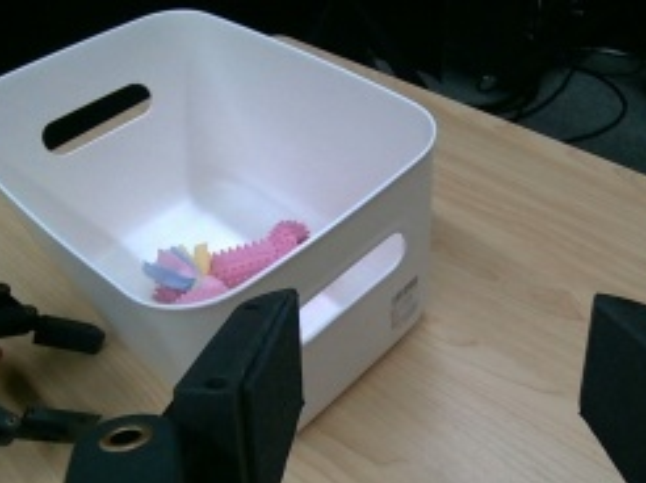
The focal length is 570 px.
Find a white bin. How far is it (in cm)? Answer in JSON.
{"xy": [195, 30], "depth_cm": 40.2}
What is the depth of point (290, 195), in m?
0.460
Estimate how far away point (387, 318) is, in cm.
34.2
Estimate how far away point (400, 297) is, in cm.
34.0
